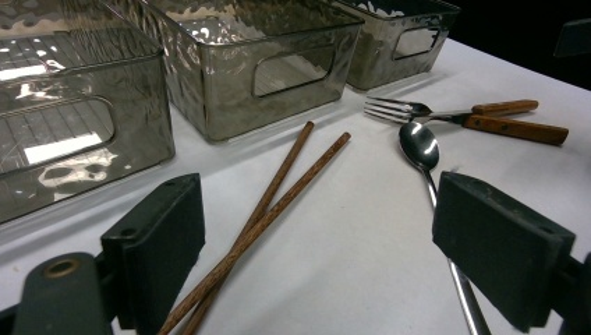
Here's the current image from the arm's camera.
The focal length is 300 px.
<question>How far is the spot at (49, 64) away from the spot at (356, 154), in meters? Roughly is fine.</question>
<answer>0.30m.</answer>
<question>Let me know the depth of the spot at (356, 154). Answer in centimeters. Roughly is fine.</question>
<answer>25cm.</answer>
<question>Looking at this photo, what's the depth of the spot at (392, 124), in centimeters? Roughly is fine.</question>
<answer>29cm.</answer>
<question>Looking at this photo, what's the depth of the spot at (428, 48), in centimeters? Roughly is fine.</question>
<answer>36cm.</answer>
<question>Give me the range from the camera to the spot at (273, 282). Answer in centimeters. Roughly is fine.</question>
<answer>16cm.</answer>
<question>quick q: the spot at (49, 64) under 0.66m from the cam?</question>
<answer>Yes.</answer>
